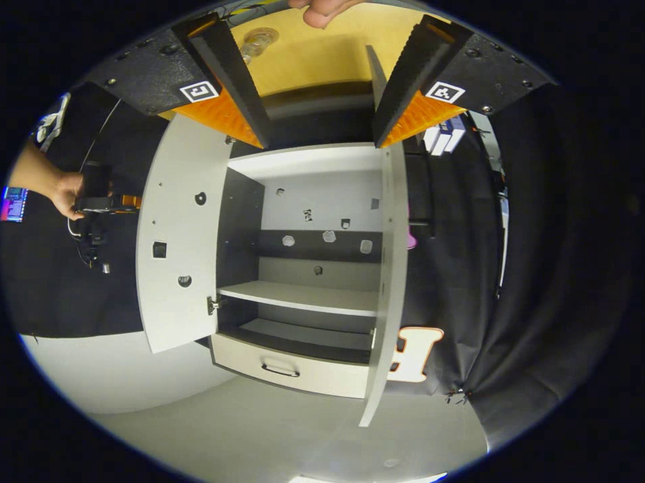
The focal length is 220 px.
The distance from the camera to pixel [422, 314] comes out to 0.671 m.
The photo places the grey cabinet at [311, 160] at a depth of 0.569 m.
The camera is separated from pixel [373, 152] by 0.484 m.
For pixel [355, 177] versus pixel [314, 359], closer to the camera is pixel [314, 359].
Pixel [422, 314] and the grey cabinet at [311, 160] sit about 0.687 m from each other.
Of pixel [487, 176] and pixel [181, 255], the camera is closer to pixel [181, 255].
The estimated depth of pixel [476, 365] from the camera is 0.549 m.
